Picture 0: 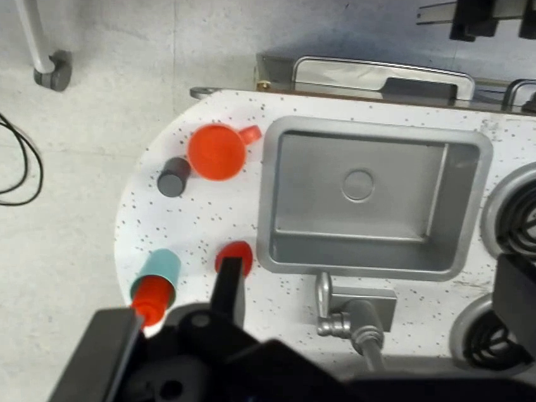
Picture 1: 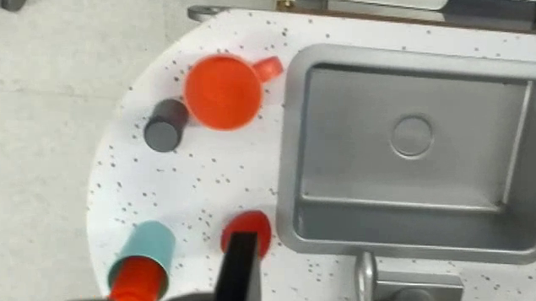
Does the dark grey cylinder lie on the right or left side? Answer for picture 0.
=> left
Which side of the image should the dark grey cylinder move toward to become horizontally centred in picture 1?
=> right
